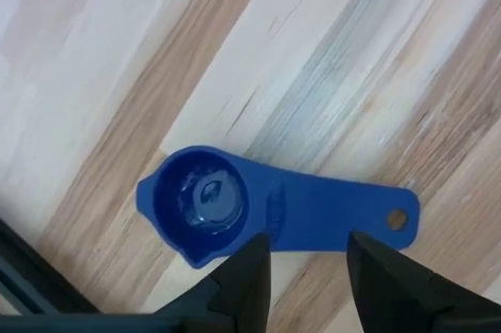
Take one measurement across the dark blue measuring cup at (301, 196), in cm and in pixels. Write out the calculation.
Real span ≈ 12.3 cm
Edges: (140, 212), (396, 188)
Span in pixels = √((396 - 140)² + (212 - 188)²) = 257 px
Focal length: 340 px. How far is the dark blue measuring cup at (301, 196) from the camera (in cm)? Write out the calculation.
Depth = focal length × real span / span in pixels = 340 × 12.3 / 257 = 16.3 cm
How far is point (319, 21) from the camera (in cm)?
16.7
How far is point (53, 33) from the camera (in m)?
0.205
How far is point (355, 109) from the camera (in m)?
0.165
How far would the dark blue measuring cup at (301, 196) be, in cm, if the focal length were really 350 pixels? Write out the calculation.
Depth = focal length × real span / span in pixels = 350 × 12.3 / 257 = 16.8 cm
